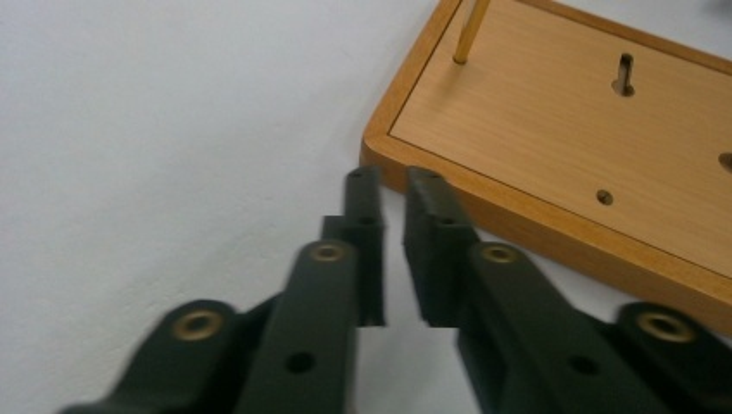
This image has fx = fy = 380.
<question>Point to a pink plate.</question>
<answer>I can't see the pink plate here.</answer>
<question>From where this photo was taken, how far away is the thin brass-coloured peg?</question>
<answer>About 15.6 cm.</answer>
